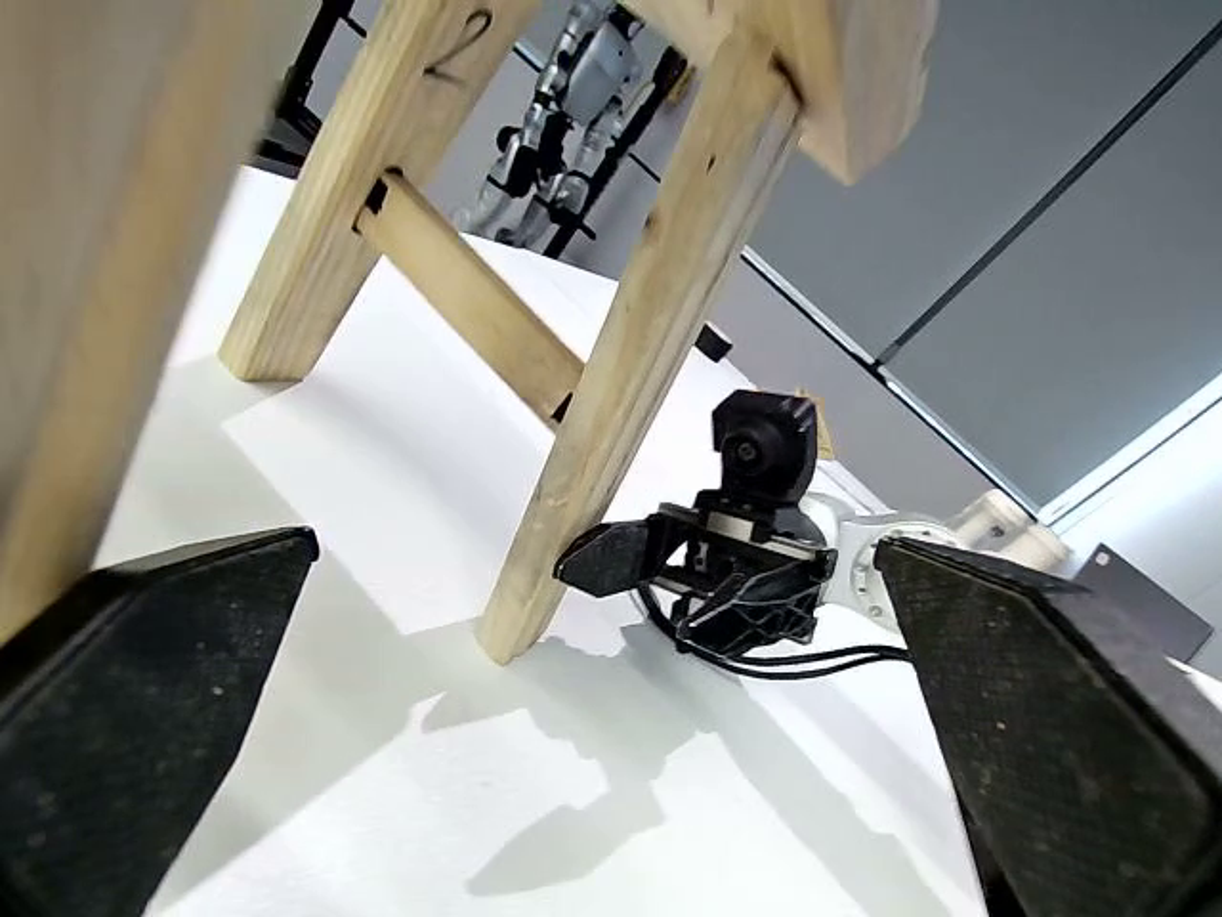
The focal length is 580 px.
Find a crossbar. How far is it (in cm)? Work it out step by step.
Pixel: (468, 287)
Edges: (446, 322), (495, 274)
Size in the image = sqrt((495 - 446)**2 + (322 - 274)**2) = 69 px
Physical size ~ 2.9 cm
Depth = focal length * physical size / size in the image = 580 * 2.9 / 69 = 24.4 cm
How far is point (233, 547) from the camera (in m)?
0.076
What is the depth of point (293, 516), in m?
0.229
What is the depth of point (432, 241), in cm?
24.3
